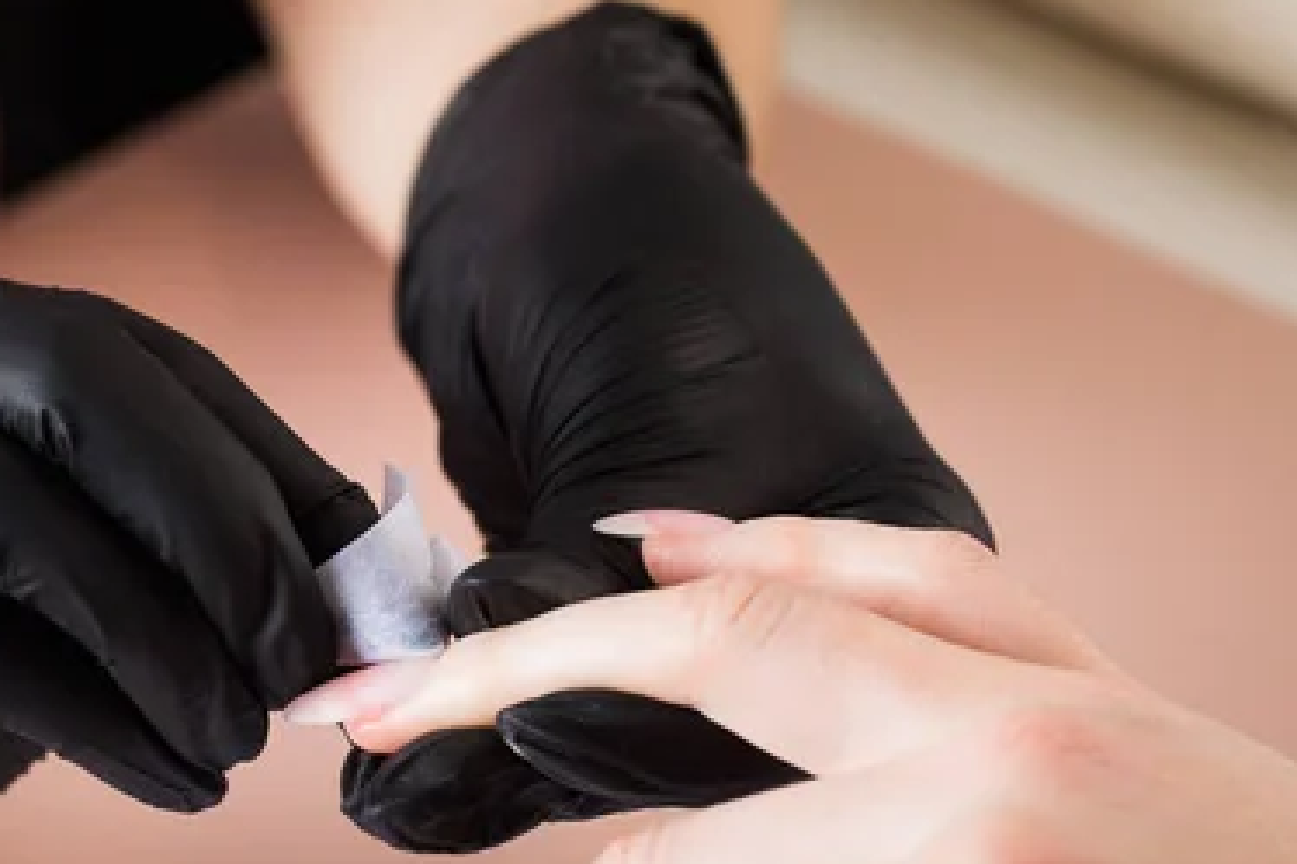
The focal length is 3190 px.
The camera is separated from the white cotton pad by 386 millimeters.
